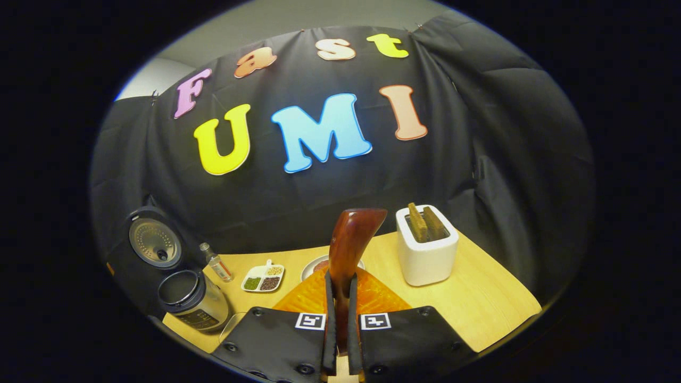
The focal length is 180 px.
- What depth would a depth sensor at the camera report for pixel (434, 130)? No need to be exact.
- About 0.68m.
- What depth would a depth sensor at the camera report for pixel (451, 101)? No need to be exact.
- About 0.60m.
- What depth would a depth sensor at the camera report for pixel (320, 221)? No need to be exact.
- About 0.73m.
- What depth would a depth sensor at the camera report for pixel (256, 250)? No need to be exact.
- About 0.74m.
- What depth would a depth sensor at the camera report for pixel (365, 286)? No need to be exact.
- About 0.10m.
- What depth would a depth sensor at the camera report for pixel (393, 157)? No need to be exact.
- About 0.70m.
